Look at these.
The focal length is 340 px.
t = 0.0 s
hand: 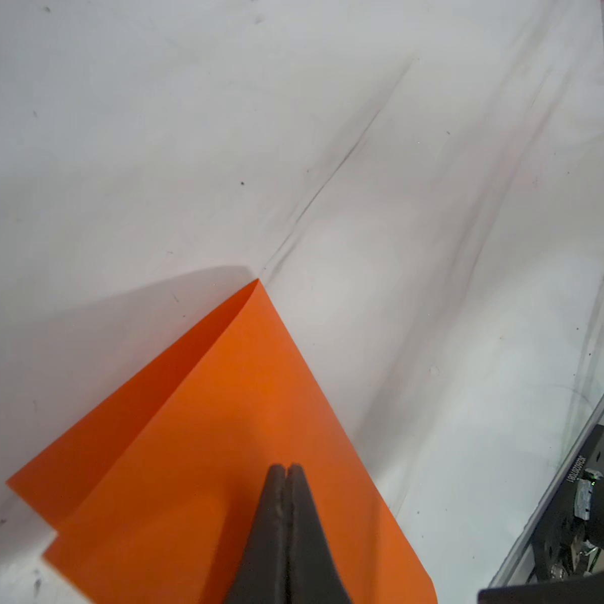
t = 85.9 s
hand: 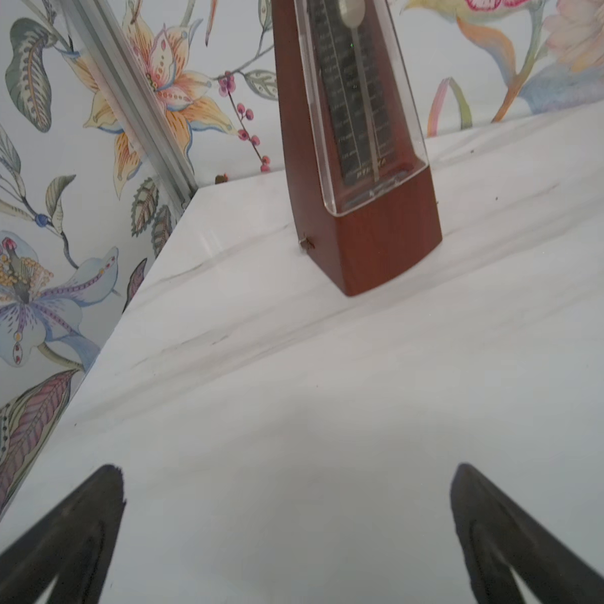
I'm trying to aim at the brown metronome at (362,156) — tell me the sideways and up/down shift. Slide 2.1 in to the right and 2.5 in up.
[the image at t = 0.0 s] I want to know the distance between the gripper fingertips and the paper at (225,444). Something like 1.0 in.
